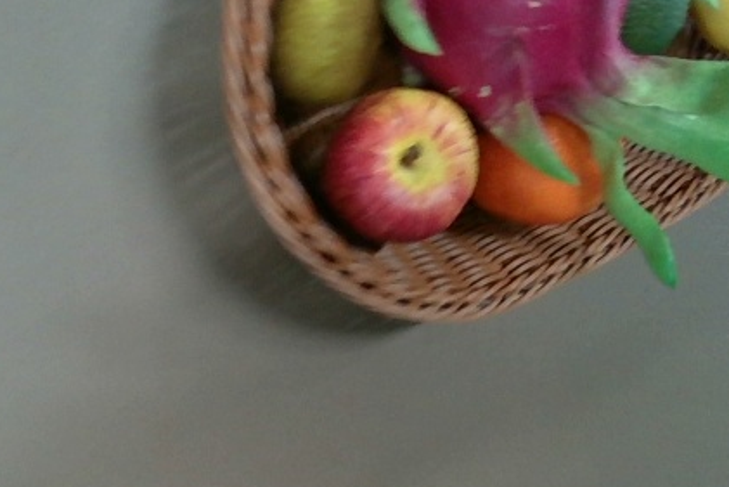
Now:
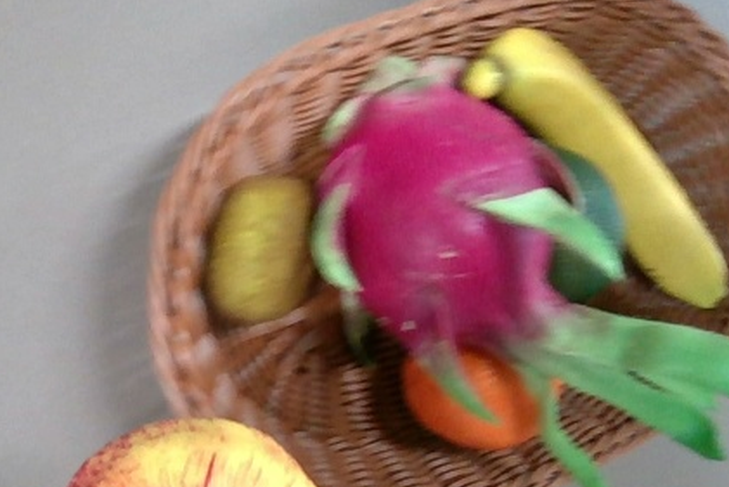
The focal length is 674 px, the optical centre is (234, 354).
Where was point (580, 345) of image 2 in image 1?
[660, 96]
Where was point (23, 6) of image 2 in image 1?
out of view
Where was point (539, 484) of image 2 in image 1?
[595, 256]
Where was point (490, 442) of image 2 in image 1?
[555, 214]
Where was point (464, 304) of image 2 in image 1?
[545, 60]
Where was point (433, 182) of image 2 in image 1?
out of view
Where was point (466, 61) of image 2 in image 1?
out of view
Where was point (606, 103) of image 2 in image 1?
out of view
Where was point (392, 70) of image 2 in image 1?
out of view
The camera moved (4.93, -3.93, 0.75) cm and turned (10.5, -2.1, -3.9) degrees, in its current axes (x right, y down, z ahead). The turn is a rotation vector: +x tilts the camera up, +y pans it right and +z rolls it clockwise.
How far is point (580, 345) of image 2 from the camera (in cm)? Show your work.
Same point in image 1: (660, 96)
Lens distortion: small
With the camera's turn undone = (660, 96) rotated by (-10.5, 2.1, 3.9) degrees = (686, 254)
Shift in x = 686 - 580 = 106 px
Pixels from centre = 686 - 234 = 452 px
Depth = (focal length * move right - pixels from centre * move ahead) / shift = (674 * 4.93 - 452 * 0.75) / 106 = (3322.82 - 339) / 106 = 2983.82 / 106 = 28.1 cm
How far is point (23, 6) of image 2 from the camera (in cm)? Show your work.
Same point in image 1: out of view, so can't triangulate
Depth ~ 32.7 cm
